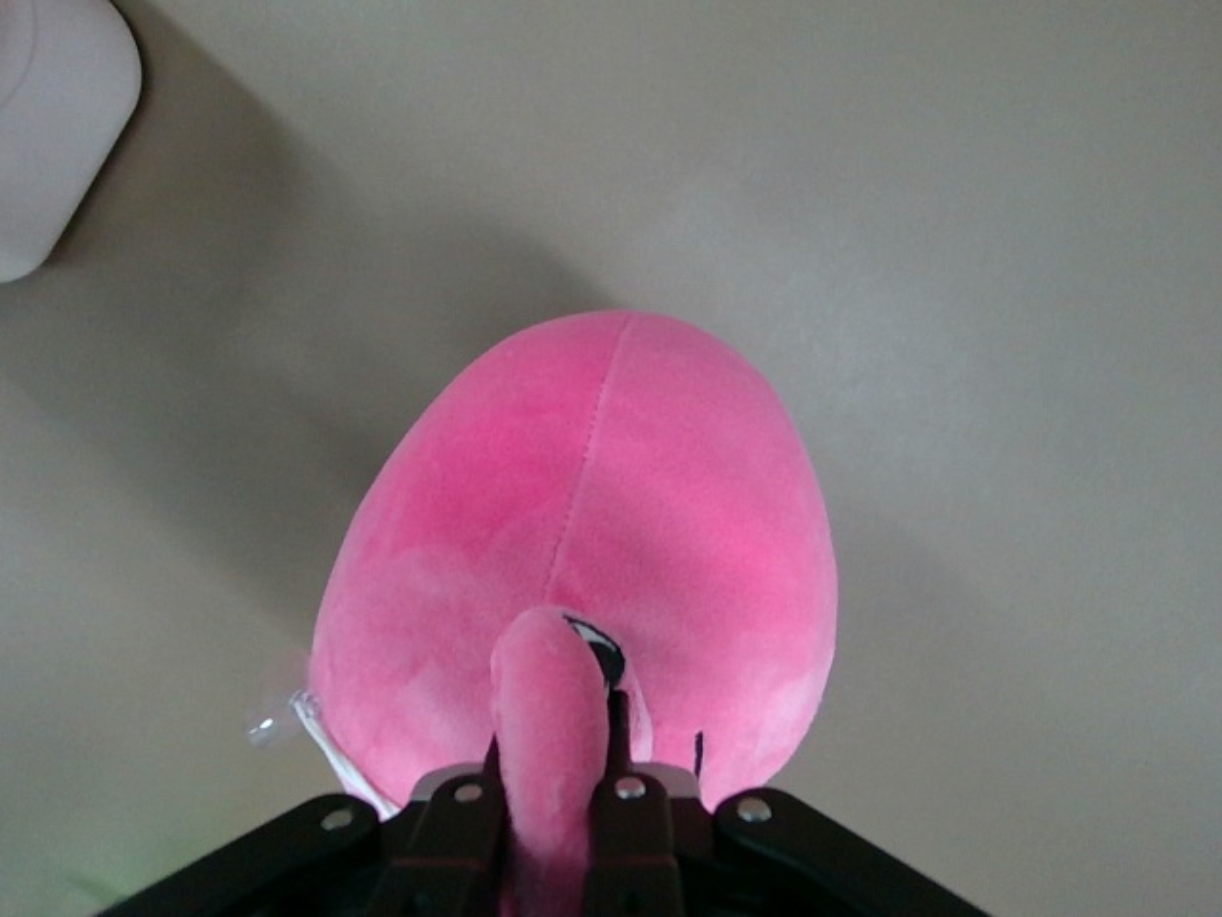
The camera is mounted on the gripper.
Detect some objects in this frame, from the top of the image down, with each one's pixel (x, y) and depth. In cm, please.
- white plastic object: [71, 69]; 38.2 cm
- white plastic object: [285, 707]; 52.7 cm

